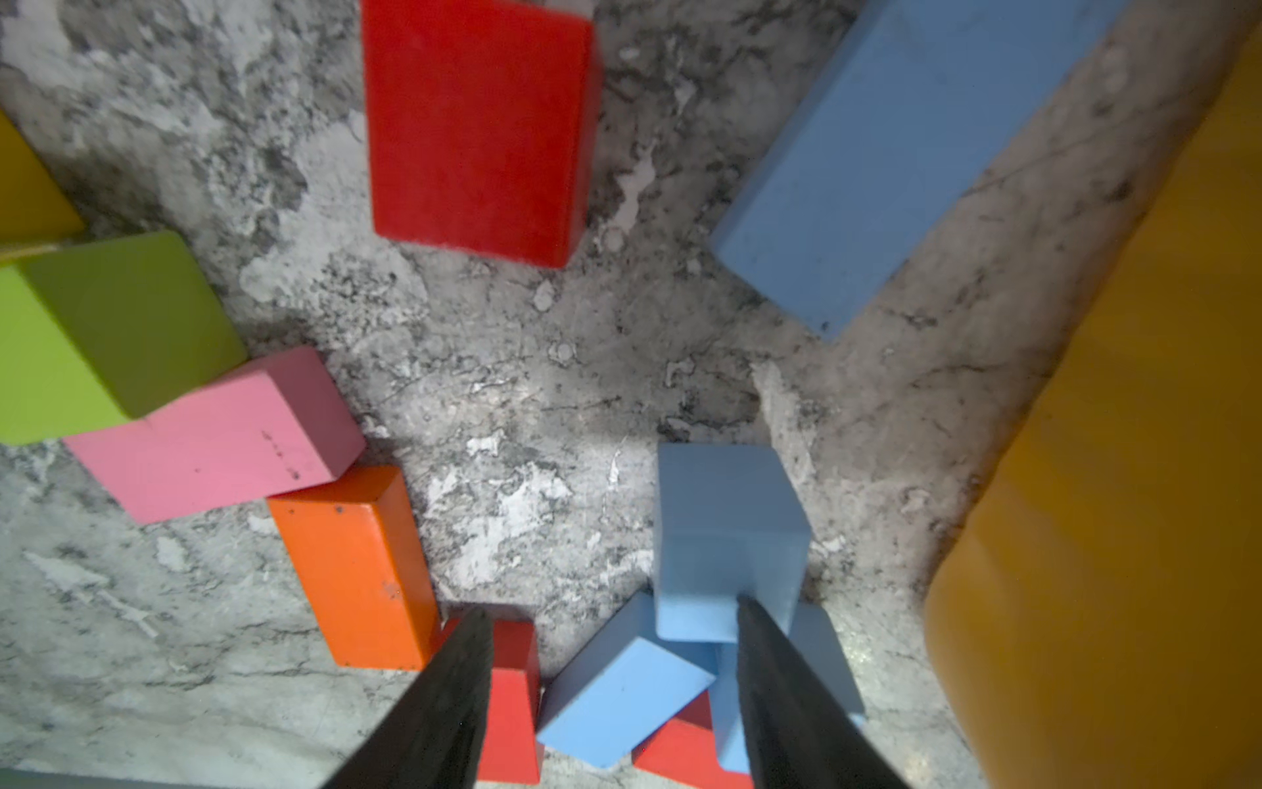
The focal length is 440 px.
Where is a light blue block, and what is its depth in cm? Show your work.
Position in the image: (733, 527)
Edges: (655, 541), (808, 546)
Apparent size = sqrt((808 - 655)^2 + (546 - 541)^2) = 153 px
Real size ≈ 3.0 cm
Distance from the camera = focal length * real size / apparent size = 440 * 3.0 / 153 = 8.6 cm
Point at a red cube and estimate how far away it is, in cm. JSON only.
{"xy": [484, 75], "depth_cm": 5.9}
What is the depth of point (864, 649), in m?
0.138
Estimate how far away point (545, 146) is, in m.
0.061
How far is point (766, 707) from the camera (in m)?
0.083
